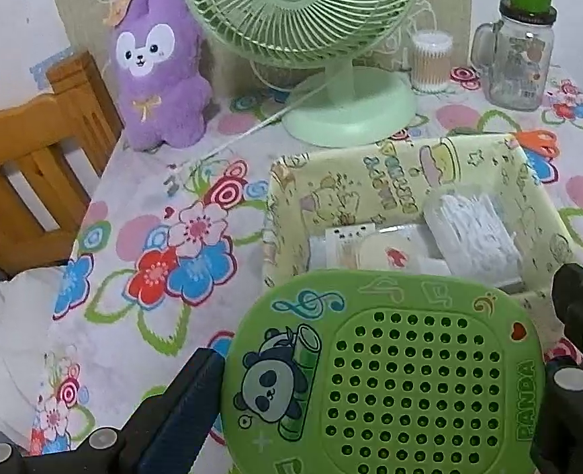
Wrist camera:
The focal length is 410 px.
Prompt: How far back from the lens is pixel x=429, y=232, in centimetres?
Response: 35.8 centimetres

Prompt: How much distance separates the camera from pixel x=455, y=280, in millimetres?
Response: 116 millimetres

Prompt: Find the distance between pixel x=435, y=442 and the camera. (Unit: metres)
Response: 0.095 metres

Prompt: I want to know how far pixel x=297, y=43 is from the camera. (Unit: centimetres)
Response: 35.1 centimetres

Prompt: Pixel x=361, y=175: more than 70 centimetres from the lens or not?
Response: no

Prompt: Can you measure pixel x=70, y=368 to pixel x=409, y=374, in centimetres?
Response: 36.8 centimetres

